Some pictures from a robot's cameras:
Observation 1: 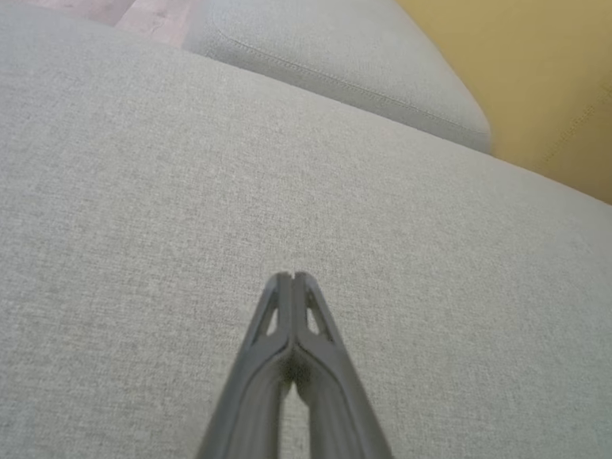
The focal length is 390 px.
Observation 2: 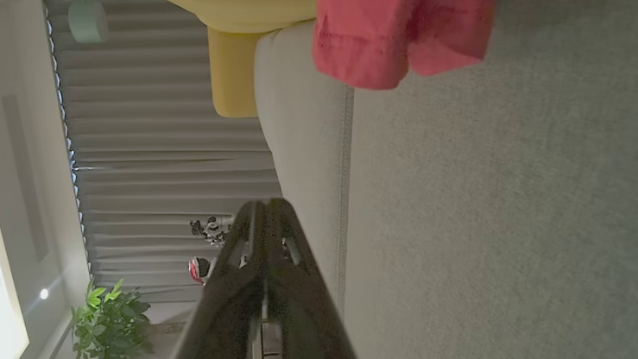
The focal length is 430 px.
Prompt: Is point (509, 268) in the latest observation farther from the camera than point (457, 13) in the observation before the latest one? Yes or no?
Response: no

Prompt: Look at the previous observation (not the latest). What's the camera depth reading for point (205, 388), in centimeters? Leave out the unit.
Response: 16.3

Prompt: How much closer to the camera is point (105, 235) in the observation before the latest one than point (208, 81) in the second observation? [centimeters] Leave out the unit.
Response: 357.5

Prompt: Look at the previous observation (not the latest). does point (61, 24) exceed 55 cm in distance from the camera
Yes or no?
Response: no

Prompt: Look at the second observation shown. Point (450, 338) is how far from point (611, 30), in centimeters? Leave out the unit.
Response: 17.5

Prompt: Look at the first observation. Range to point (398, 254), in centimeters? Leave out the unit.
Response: 26.6

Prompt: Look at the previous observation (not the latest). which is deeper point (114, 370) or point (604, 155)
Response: point (604, 155)

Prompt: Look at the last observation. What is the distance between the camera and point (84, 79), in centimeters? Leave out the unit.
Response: 359.4

